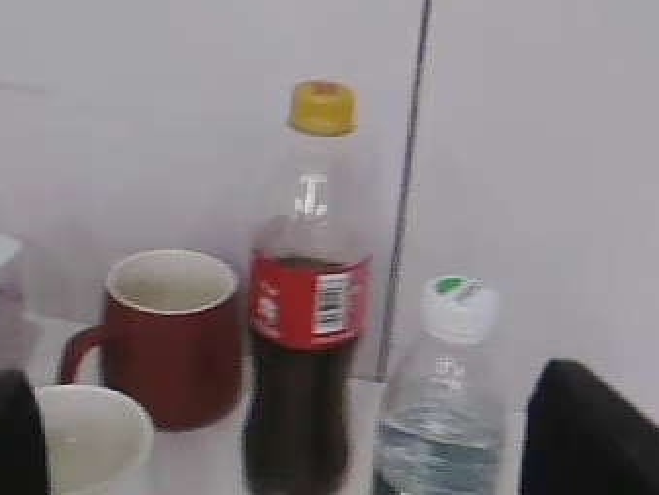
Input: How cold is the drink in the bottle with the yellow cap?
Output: Can't tell from a photo.
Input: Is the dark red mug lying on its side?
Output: No, it's upright.
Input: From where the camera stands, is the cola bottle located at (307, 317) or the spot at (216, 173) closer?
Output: The cola bottle located at (307, 317).
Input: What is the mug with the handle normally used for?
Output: Drinking hot drinks.
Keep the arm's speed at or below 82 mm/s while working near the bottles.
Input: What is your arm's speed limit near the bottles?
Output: My arm's speed limit near the bottles is 82 mm/s.
